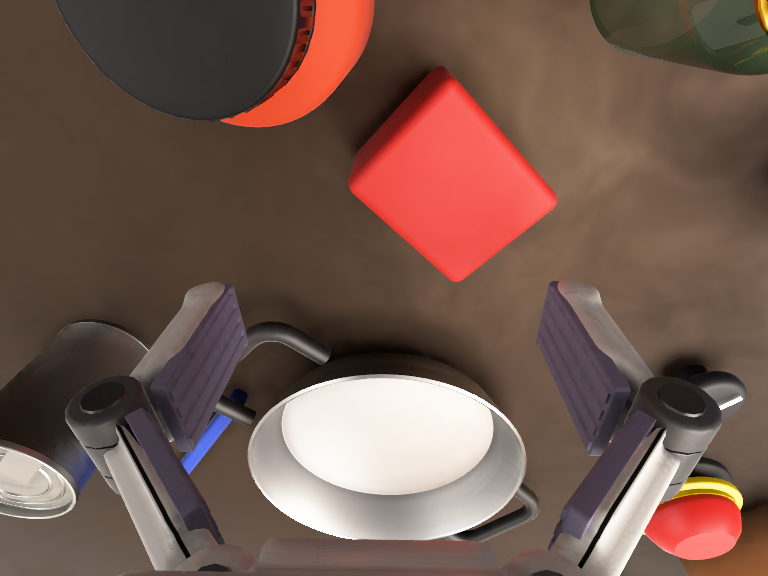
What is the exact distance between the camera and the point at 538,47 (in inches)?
6.12

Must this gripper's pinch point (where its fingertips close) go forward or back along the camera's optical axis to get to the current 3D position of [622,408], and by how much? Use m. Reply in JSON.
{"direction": "back", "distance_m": 0.042}

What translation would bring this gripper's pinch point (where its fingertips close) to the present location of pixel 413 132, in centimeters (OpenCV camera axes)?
(0.8, -5.8, -0.1)

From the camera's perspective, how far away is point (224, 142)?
0.178m

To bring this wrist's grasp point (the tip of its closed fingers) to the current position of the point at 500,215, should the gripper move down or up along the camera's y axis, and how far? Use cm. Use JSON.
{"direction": "up", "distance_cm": 3.4}

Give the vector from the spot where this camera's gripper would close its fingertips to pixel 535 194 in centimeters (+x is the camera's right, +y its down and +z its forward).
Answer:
(5.1, -4.0, 0.9)

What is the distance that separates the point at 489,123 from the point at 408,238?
48 mm

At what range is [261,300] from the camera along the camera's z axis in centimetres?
22.3

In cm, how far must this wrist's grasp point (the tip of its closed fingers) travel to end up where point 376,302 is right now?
8.5

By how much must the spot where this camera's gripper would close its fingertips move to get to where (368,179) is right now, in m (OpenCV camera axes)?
(-0.007, -0.045, 0.008)

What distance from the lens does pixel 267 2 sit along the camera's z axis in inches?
2.81

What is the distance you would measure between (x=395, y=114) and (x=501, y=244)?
6.3cm

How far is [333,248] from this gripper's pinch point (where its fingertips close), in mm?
78

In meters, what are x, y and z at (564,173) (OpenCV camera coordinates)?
(0.078, -0.049, 0.181)

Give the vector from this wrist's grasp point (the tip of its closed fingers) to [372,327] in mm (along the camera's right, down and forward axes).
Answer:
(-8, 14, 94)

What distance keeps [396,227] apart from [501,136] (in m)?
0.047

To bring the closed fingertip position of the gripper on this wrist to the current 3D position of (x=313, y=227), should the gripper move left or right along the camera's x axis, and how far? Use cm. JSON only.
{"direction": "left", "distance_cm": 3.5}

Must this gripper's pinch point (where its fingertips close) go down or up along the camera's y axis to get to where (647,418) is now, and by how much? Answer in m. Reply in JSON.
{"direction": "down", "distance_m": 0.018}

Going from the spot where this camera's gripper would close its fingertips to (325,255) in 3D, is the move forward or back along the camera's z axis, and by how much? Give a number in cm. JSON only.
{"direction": "forward", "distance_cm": 7.0}

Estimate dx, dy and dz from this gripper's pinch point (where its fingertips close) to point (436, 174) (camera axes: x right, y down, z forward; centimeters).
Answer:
(1.6, -4.6, 0.7)
